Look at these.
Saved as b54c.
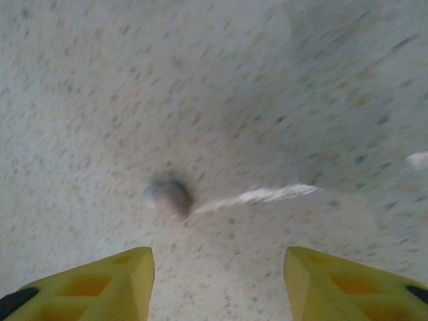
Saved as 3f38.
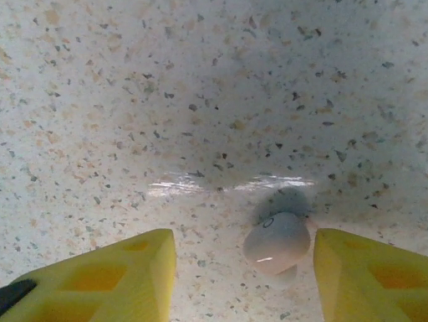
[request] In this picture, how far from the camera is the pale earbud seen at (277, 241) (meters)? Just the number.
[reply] 0.093
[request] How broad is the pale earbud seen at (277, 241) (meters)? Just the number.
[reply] 0.017
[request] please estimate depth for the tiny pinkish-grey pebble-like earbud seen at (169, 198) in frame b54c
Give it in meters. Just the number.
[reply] 0.133
